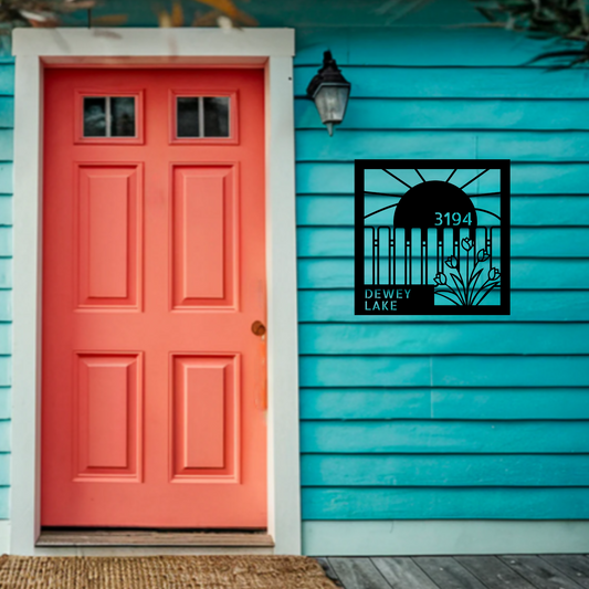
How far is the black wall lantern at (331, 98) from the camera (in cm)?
272.7
